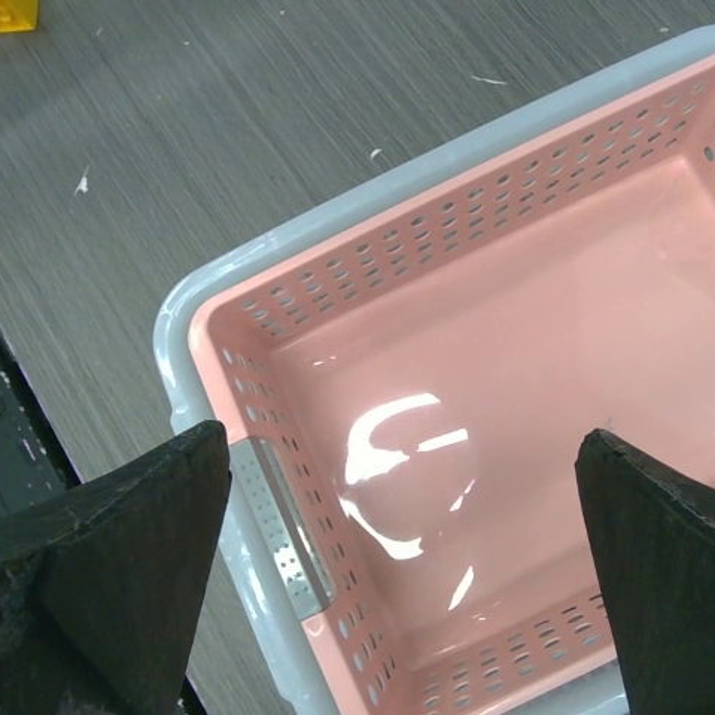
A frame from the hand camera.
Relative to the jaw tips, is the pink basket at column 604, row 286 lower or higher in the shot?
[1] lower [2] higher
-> [2]
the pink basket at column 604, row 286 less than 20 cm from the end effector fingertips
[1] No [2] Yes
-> [1]
